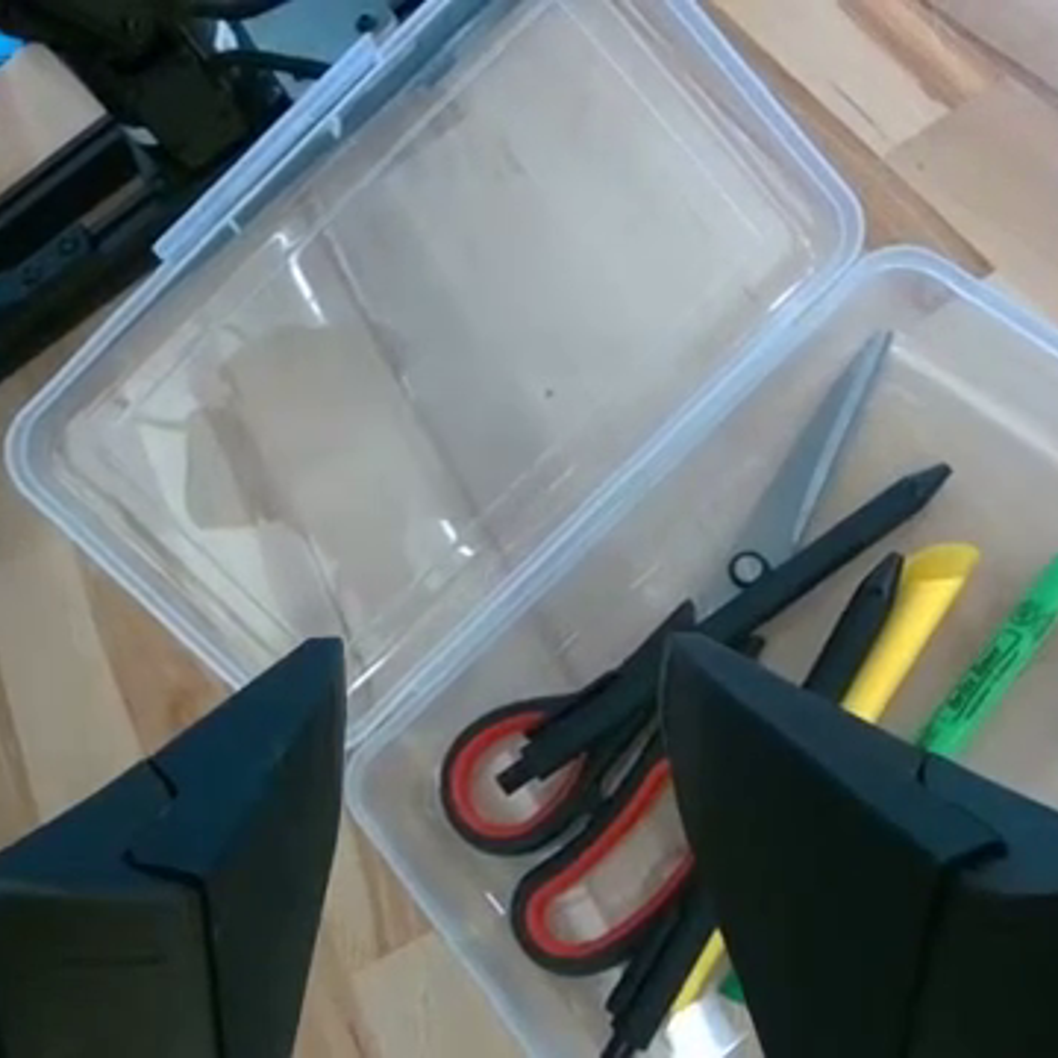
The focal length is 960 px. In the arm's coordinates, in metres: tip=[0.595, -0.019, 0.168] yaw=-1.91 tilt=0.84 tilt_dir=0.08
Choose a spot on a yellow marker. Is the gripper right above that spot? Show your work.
Yellow marker: at (938, 568)
Spot straight below the gripper: (741, 821)
Gap right in the image: about 0.057 m
Gap up in the image: about 0.060 m
Image right, in the arm's axes = (cos(yaw), sin(yaw)) = (cos(-1.91), sin(-1.91)) = (-0.333, -0.943)
Image up, in the arm's axes = (-sin(yaw), cos(yaw)) = (0.943, -0.333)
Move = gap right * image right + gap up * image up = 0.057 * (-0.333, -0.943) + 0.060 * (0.943, -0.333) = (0.038, -0.074) m
New position = tip + move = (0.595, -0.019) + (0.038, -0.074) = (0.633, -0.093) m
Distance to move = sqrt(0.038^2 + (-0.074)^2) = 0.083 m
Lined up (within 0.02 m)? 0.083 >= 0.02, so no
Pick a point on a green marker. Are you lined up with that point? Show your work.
Green marker: at (1015, 645)
Spot straight below the gripper: (741, 821)
Gap right in the image: about 0.071 m
Gap up in the image: about 0.038 m
Image right, in the arm's axes = (cos(yaw), sin(yaw)) = (cos(-1.91), sin(-1.91)) = (-0.333, -0.943)
Image up, in the arm's axes = (-sin(yaw), cos(yaw)) = (0.943, -0.333)
Move = gap right * image right + gap up * image up = 0.071 * (-0.333, -0.943) + 0.038 * (0.943, -0.333) = (0.012, -0.080) m
New position = tip + move = (0.595, -0.019) + (0.012, -0.080) = (0.607, -0.099) m
Distance to move = sqrt(0.012^2 + (-0.080)^2) = 0.081 m
Lined up (within 0.02 m)? 0.081 >= 0.02, so no
